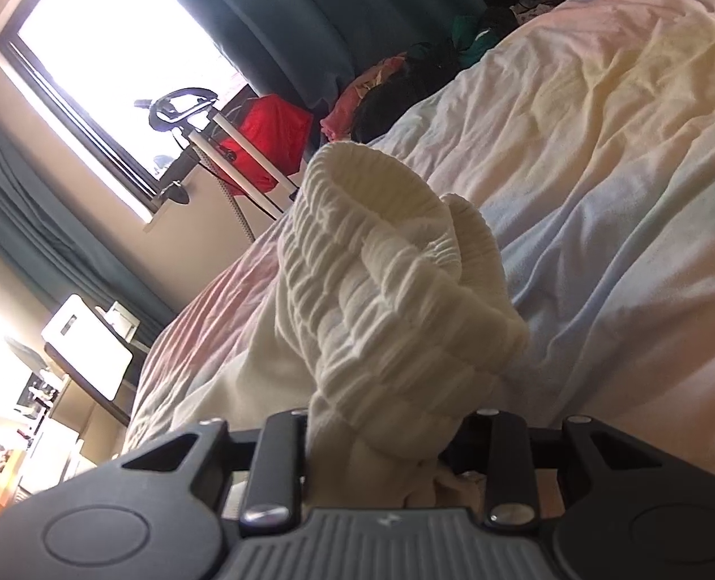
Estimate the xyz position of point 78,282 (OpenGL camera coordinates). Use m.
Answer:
(-1.350, 0.037, -1.722)

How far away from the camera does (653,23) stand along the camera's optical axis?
0.334m

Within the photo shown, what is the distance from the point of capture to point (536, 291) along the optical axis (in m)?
0.236

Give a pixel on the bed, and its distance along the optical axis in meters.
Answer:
(667, 169), 0.215 meters

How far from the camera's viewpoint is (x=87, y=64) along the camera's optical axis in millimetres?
1473

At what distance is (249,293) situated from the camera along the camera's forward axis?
0.614 meters

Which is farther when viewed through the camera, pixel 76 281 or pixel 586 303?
pixel 76 281

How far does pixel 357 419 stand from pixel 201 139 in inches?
47.06

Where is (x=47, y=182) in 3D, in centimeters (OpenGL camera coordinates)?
(-152.4, 52.1, -160.2)

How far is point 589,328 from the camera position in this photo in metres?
0.194

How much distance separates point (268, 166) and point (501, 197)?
3.725ft

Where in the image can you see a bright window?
(118,39)

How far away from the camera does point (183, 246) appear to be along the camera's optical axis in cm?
182.9

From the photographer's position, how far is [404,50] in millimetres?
1443

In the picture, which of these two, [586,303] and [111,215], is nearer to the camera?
[586,303]

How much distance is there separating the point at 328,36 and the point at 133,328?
1487 mm

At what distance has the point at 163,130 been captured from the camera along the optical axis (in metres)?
0.997

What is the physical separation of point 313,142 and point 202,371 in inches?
43.51

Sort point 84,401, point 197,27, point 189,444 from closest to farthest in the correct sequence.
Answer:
point 189,444
point 84,401
point 197,27
